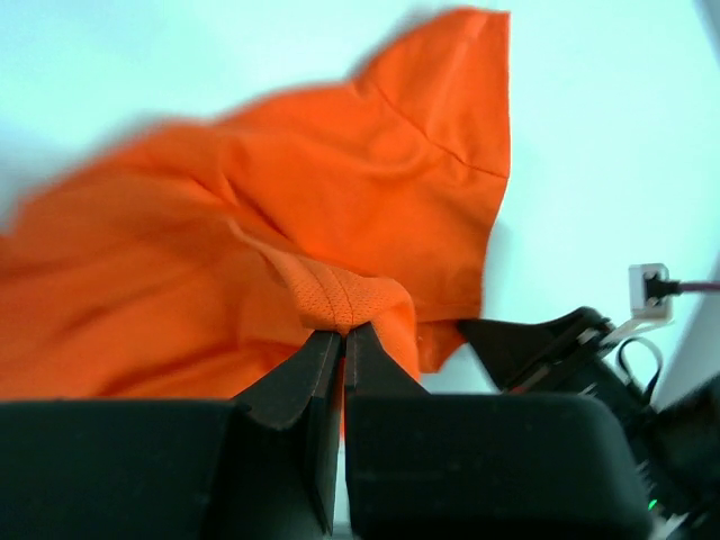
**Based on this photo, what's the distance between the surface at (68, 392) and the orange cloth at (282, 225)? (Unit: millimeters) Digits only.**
155

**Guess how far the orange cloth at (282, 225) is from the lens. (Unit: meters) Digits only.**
0.290

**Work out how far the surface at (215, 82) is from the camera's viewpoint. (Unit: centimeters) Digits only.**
26.8

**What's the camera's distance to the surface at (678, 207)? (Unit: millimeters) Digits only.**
606

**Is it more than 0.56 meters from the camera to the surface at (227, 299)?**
no

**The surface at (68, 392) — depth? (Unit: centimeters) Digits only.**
23.8

